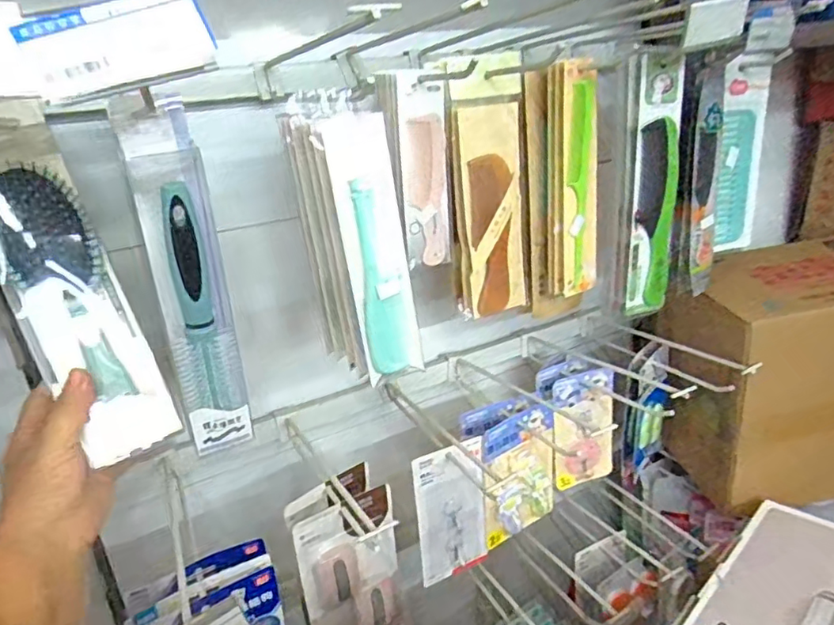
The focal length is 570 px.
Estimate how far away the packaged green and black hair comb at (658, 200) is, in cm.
61.3
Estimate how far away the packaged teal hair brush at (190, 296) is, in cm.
42.2
